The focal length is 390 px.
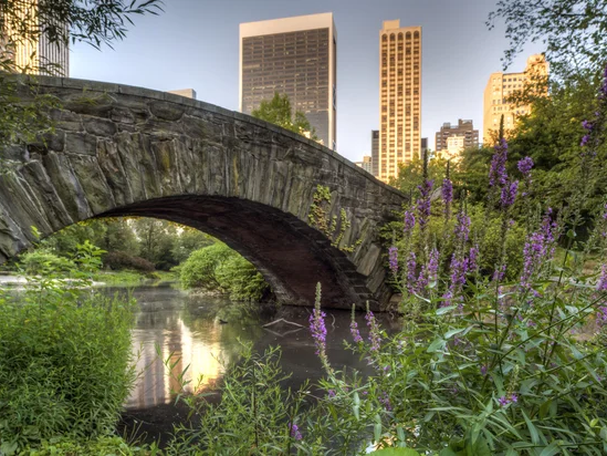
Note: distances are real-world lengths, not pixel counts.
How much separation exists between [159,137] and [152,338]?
3339mm

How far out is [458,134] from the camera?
7248cm

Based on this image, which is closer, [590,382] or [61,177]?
[590,382]

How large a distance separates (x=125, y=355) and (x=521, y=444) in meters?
2.58

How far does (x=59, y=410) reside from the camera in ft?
6.72

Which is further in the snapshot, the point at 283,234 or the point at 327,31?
the point at 327,31

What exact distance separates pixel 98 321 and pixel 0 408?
684 mm

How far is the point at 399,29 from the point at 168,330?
8464cm

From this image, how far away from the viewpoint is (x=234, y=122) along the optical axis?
4.82m

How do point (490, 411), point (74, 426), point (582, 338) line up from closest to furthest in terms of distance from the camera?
point (490, 411) → point (74, 426) → point (582, 338)

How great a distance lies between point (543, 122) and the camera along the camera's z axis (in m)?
10.9

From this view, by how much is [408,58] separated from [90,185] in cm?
8312

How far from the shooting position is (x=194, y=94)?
33933 mm

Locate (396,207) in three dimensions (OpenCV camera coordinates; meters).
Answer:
(1.94, -0.43, 8.11)

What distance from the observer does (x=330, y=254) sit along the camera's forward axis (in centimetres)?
730

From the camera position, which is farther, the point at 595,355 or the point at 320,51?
the point at 320,51

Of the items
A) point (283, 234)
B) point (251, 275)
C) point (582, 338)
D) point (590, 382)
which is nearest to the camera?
point (590, 382)

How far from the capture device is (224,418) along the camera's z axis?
1473 millimetres

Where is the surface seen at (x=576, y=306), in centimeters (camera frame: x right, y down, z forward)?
(86, 24, 123)

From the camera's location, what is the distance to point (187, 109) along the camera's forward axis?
431 centimetres

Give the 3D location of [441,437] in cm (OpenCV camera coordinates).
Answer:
(41, 61, 114)

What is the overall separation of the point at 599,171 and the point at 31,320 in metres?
2.99

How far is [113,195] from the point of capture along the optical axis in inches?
143
